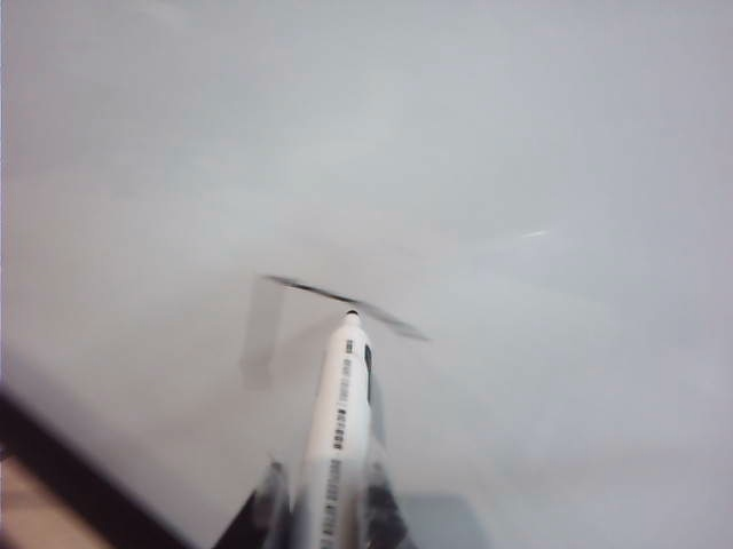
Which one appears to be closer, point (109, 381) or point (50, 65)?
point (109, 381)

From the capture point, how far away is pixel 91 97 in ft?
1.510

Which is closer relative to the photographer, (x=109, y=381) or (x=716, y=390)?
(x=716, y=390)

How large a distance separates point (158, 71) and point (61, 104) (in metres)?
0.103

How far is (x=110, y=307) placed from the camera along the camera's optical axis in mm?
375

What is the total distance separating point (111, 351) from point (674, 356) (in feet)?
1.120

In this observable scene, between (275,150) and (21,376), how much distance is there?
266 mm

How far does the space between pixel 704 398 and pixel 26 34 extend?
624mm

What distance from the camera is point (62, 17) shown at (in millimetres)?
495

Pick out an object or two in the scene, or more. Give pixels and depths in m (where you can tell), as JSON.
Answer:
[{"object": "blurred strokes", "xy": [343, 301]}, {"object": "pen", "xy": [340, 406], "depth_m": 0.124}]

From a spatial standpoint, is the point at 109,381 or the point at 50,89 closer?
the point at 109,381

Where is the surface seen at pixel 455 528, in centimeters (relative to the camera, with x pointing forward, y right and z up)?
(23.3, 3.7, -11.4)

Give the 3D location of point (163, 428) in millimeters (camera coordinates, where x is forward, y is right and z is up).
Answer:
(338, -136, -101)

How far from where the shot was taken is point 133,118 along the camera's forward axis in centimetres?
43.8

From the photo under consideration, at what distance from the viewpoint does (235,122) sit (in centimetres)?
40.1

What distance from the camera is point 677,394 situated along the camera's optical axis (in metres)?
0.220

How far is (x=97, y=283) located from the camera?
38.9cm

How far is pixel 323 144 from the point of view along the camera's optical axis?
36.1cm
